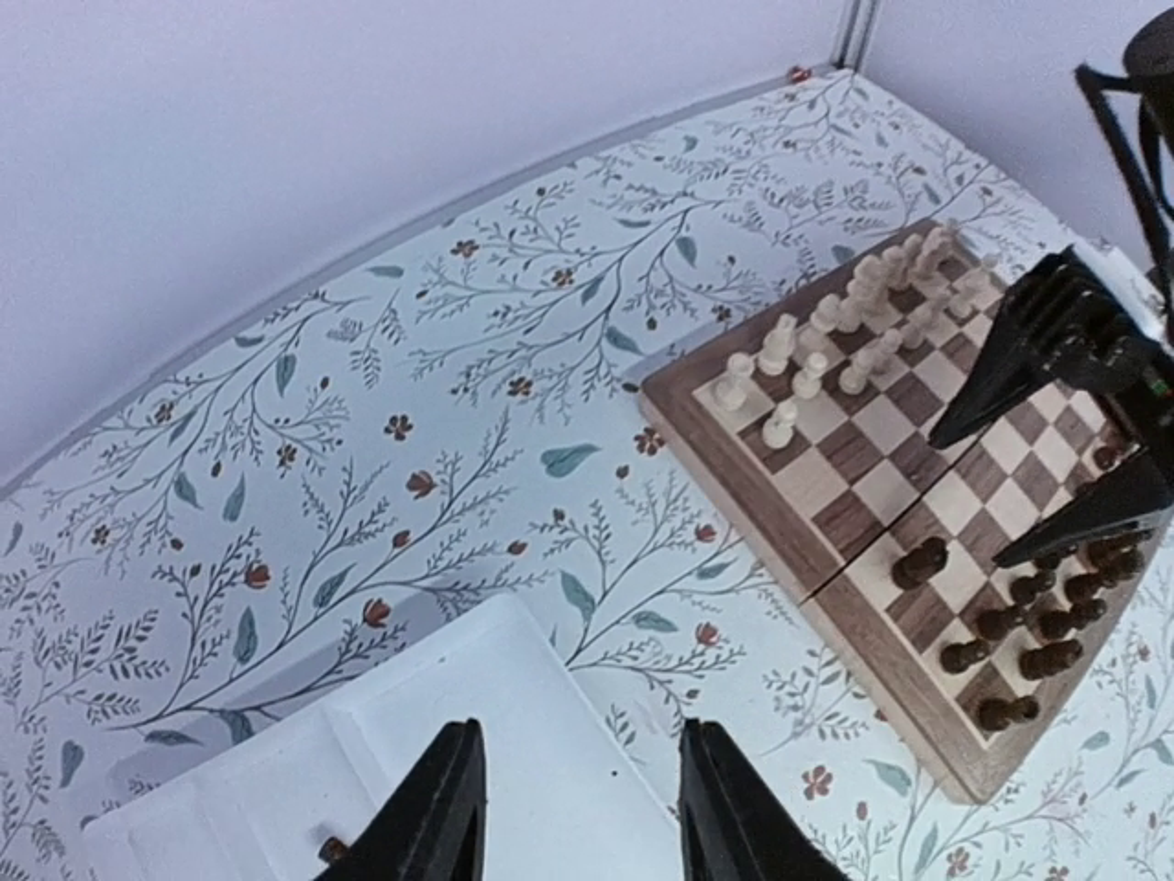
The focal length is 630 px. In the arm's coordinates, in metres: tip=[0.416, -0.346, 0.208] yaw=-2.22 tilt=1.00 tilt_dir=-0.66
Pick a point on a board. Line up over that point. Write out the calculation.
Board: pixel (830, 505)
Going straight down, the gripper lands at: (578, 768)
Gap right in the picture ~ 0.126 m
Gap up in the picture ~ 0.119 m
Picture right, in the arm's axes = (cos(yaw), sin(yaw)) = (cos(-2.22), sin(-2.22)) = (-0.605, -0.797)
Picture up, in the arm's axes = (-sin(yaw), cos(yaw)) = (0.797, -0.605)
Move = gap right * picture right + gap up * picture up = 0.126 * (-0.605, -0.797) + 0.119 * (0.797, -0.605) = (0.019, -0.172) m
Goal = tip + move = (0.416, -0.346) + (0.019, -0.172) = (0.435, -0.518) m
Length of the move = sqrt(0.019**2 + (-0.172)**2) = 0.173 m
Lined up before the move (within 0.02 m)? 0.173 >= 0.02, so no
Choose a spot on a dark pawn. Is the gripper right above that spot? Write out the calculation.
Dark pawn: pixel (927, 558)
Going straight down, the gripper lands at: (578, 768)
Gap right in the picture ~ 0.161 m
Gap up in the picture ~ 0.079 m
Picture right, in the arm's axes = (cos(yaw), sin(yaw)) = (cos(-2.22), sin(-2.22)) = (-0.605, -0.797)
Picture up, in the arm's axes = (-sin(yaw), cos(yaw)) = (0.797, -0.605)
Move = gap right * picture right + gap up * picture up = 0.161 * (-0.605, -0.797) + 0.079 * (0.797, -0.605) = (-0.034, -0.176) m
Goal = tip + move = (0.416, -0.346) + (-0.034, -0.176) = (0.382, -0.522) m
Length of the move = sqrt((-0.034)**2 + (-0.176)**2) = 0.179 m
Lined up (within 0.02 m)? 0.179 >= 0.02, so no
